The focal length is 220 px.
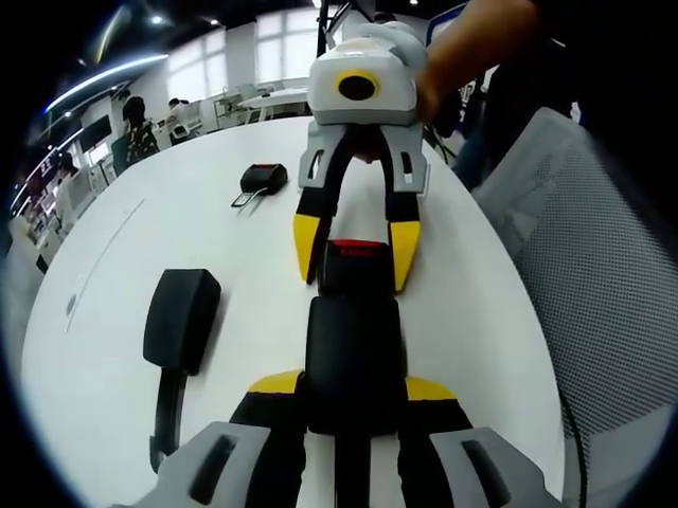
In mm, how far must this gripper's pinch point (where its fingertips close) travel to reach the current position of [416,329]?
54

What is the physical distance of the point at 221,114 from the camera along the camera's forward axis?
8.926ft

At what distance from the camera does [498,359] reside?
12.7 centimetres

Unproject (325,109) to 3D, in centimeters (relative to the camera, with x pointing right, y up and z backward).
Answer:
(-1.9, 11.9, -13.1)

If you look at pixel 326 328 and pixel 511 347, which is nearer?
pixel 326 328

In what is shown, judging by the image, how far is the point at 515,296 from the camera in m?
0.161

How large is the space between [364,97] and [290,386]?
0.573 ft

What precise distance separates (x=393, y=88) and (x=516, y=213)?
0.221 m

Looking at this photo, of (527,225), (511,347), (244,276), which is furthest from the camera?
(527,225)

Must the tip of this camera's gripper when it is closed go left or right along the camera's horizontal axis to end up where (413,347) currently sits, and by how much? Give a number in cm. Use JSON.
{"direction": "right", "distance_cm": 3.7}

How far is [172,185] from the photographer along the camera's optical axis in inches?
11.75

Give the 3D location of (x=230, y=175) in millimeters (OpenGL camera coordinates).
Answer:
(-192, 155, -294)

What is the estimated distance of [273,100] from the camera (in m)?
1.313

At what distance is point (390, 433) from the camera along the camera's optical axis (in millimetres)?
90

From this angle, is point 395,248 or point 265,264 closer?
point 395,248

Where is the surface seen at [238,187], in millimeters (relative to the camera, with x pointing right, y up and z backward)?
(-154, 116, -264)

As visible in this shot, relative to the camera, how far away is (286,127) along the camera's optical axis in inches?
18.59

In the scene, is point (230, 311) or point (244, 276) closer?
point (230, 311)

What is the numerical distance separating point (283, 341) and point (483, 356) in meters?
0.137

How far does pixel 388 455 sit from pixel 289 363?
0.267 feet

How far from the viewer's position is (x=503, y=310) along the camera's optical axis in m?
0.153

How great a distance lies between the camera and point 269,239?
19.7cm

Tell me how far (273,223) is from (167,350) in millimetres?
154

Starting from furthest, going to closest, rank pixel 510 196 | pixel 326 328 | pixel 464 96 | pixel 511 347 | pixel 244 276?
pixel 464 96, pixel 510 196, pixel 244 276, pixel 511 347, pixel 326 328

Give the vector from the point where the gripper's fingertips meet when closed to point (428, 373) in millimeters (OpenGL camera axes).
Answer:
(45, -4, -9)

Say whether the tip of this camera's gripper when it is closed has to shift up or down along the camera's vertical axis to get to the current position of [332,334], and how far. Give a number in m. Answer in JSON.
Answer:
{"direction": "up", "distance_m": 0.027}

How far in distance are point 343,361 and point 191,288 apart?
112 mm
